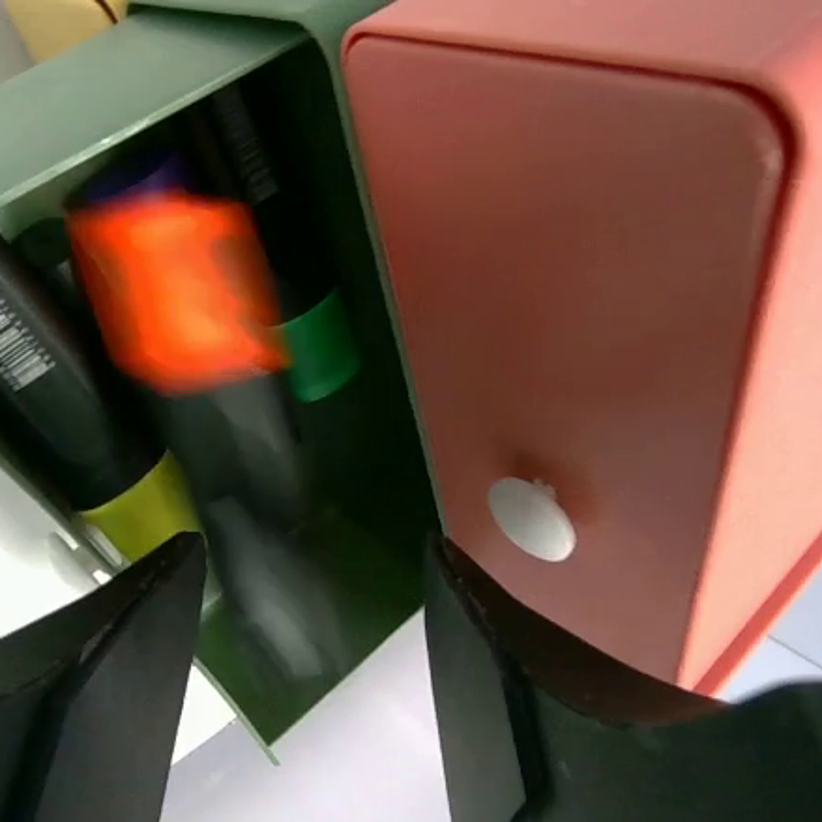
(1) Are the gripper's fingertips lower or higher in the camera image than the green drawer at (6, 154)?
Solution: Lower
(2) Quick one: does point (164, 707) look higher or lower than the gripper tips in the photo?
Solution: Lower
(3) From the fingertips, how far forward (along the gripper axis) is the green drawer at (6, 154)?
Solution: About 30 millimetres
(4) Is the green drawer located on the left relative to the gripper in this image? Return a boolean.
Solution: True
